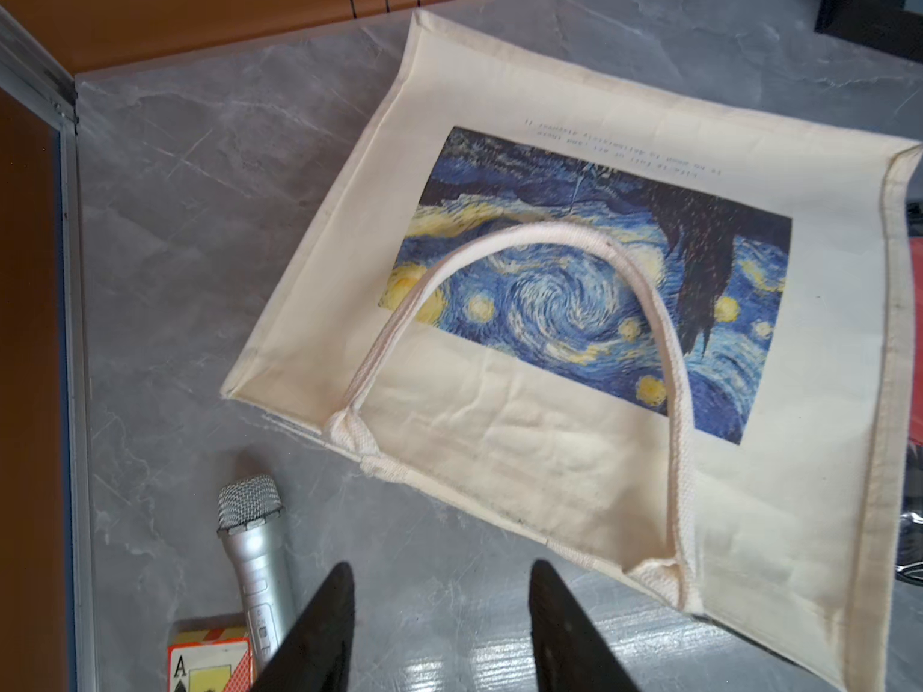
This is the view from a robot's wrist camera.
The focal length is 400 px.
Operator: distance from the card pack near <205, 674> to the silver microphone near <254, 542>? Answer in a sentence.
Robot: The straight-line distance between the card pack near <205, 674> and the silver microphone near <254, 542> is 10.3 centimetres.
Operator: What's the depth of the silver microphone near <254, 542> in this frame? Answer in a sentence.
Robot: From the lens, the silver microphone near <254, 542> is about 29.9 centimetres away.
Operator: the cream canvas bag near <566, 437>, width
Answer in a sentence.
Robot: Width-wise, the cream canvas bag near <566, 437> comes in at 38.1 centimetres.
